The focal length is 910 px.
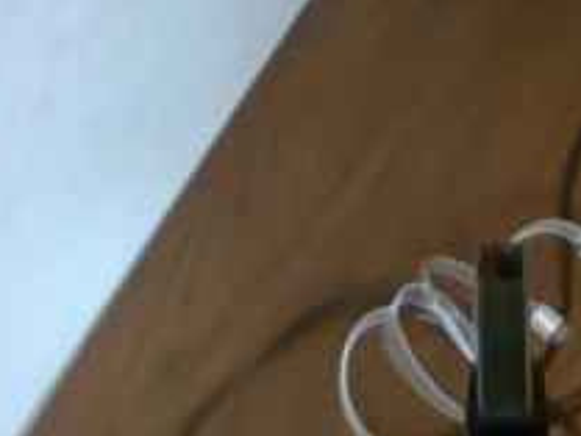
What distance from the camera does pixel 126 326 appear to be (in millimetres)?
680

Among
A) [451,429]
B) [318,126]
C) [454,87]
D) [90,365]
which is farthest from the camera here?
[90,365]

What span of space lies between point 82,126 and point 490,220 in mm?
257

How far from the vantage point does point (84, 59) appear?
1.890 ft

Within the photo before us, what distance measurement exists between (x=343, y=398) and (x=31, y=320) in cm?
21.5

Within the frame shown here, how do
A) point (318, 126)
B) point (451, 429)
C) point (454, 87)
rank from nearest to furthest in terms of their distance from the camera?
point (451, 429) < point (454, 87) < point (318, 126)

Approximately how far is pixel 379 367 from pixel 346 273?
0.227 feet

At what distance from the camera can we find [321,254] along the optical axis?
1.997ft

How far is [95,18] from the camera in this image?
1.861 feet

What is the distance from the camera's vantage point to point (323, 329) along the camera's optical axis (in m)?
0.590

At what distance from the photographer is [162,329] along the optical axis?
2.171ft

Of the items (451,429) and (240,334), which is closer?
(451,429)

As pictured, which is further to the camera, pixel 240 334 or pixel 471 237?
pixel 240 334

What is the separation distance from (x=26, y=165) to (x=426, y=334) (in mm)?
259

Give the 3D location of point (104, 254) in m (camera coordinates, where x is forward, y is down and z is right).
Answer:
(0.652, 0.025, -0.121)

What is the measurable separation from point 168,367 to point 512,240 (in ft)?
0.852

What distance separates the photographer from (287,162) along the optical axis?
64.8 cm

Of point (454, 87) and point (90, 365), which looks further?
point (90, 365)

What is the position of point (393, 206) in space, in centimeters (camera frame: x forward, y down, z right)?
(59.0, -0.7, 6.8)

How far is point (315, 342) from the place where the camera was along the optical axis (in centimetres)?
58.9

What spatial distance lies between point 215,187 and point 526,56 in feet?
0.795

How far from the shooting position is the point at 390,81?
62.2 cm

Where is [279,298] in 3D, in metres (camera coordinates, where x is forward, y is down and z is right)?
(0.615, 0.054, -0.005)
